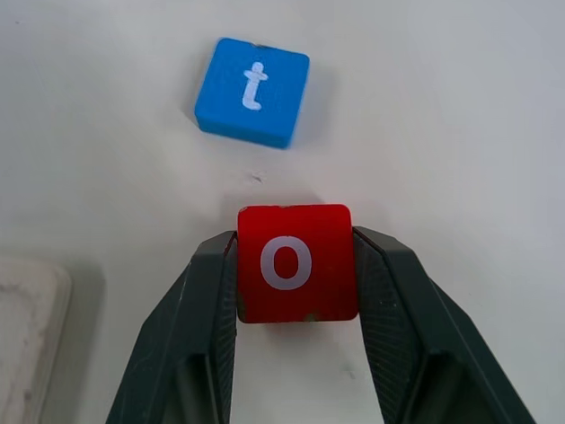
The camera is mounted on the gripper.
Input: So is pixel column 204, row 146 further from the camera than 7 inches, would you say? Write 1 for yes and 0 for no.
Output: 0
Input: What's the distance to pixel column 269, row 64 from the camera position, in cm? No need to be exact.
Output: Roughly 12 centimeters.
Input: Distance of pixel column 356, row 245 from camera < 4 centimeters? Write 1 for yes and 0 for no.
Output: 0
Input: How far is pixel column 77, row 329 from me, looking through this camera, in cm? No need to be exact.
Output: Roughly 10 centimeters.
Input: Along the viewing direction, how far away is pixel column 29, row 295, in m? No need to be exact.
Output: Roughly 0.09 meters.
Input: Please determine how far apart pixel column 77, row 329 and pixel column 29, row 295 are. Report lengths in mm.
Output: Roughly 16 millimeters.
